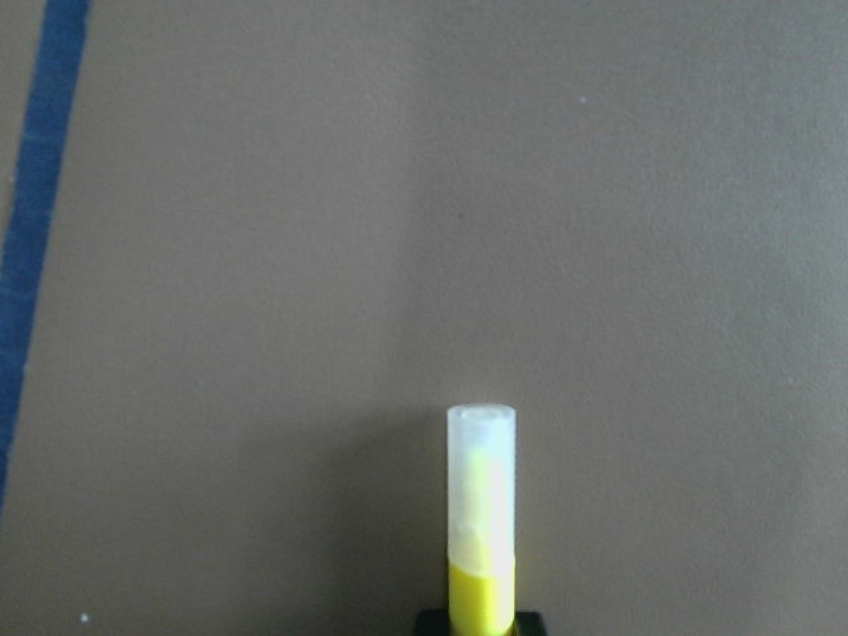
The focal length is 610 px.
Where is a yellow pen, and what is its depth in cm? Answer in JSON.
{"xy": [481, 429], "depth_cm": 13.3}
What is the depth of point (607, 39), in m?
0.138
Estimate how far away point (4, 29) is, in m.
0.135
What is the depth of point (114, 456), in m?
0.145
